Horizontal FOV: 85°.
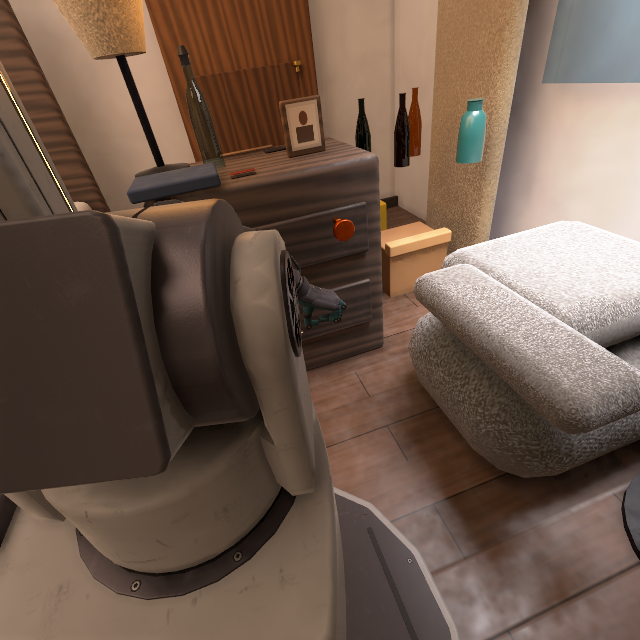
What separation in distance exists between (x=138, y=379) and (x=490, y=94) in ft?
5.751

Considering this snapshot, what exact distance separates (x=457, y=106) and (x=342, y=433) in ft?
5.012

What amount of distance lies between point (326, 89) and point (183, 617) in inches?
106.79

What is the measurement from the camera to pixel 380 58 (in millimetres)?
2308

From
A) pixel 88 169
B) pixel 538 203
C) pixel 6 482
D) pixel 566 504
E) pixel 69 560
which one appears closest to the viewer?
pixel 6 482

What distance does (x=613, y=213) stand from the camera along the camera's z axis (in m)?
1.294

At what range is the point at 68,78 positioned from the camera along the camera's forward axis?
190.5 centimetres

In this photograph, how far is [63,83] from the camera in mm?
1910

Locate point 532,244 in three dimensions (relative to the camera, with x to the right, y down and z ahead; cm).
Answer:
(65.1, -23.1, 106.9)

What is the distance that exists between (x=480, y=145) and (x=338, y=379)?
3.525 feet

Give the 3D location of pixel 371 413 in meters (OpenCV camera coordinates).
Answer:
(0.181, 0.328, 1.225)

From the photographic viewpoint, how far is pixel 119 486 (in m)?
0.172

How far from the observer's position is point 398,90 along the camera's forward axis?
2.394 meters

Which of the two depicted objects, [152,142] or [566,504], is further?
[152,142]

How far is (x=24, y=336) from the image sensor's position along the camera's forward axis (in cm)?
11.3

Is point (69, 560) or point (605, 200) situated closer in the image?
point (69, 560)

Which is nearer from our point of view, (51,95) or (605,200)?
(605,200)

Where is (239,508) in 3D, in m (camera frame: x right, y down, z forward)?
(-0.045, 0.106, 0.197)

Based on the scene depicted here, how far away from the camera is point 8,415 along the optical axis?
0.388 ft

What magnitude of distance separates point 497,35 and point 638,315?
3.802ft

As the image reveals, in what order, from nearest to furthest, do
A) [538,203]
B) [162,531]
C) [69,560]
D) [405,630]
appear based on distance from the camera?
[162,531] → [69,560] → [405,630] → [538,203]

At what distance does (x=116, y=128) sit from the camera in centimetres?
208.3

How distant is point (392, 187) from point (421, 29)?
1012 mm
